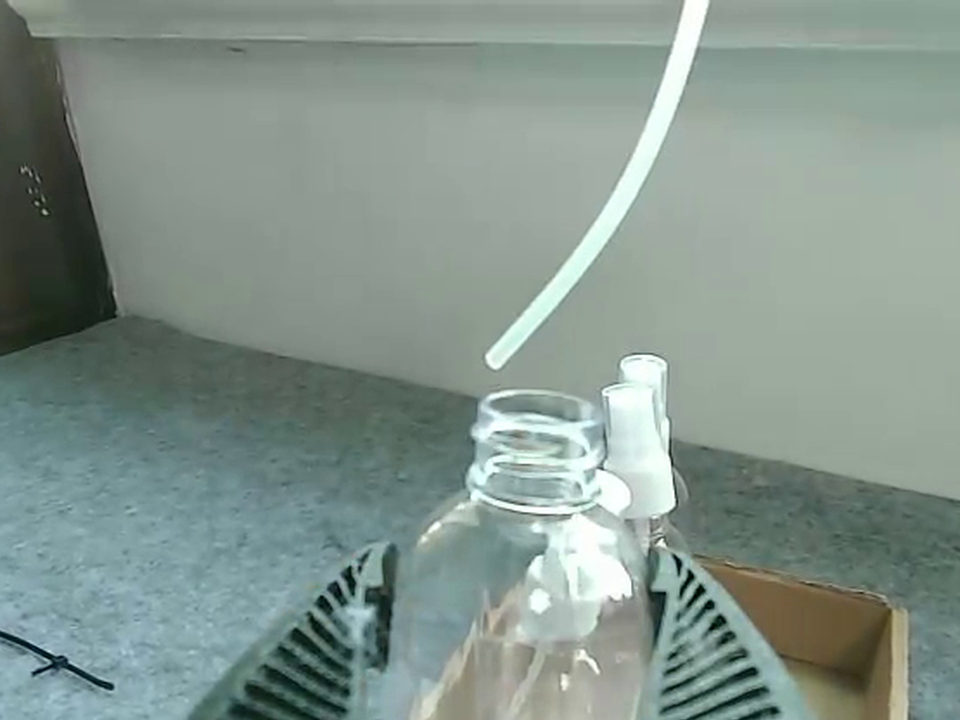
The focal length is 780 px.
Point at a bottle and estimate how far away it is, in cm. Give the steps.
Pixel: (521, 632)
Endpoints: (393, 607), (651, 619)
Size in pixels = √((651 − 393)² + (619 − 607)²) = 258 px
Physical size ≈ 3.7 cm
Distance from the camera = focal length × physical size ÷ size in pixels = 780 × 3.7 ÷ 258 = 11.2 cm
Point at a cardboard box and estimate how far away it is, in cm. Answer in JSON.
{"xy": [841, 639], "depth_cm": 32.8}
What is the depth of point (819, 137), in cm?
41.3
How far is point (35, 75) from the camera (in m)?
0.634
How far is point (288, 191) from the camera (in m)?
0.590
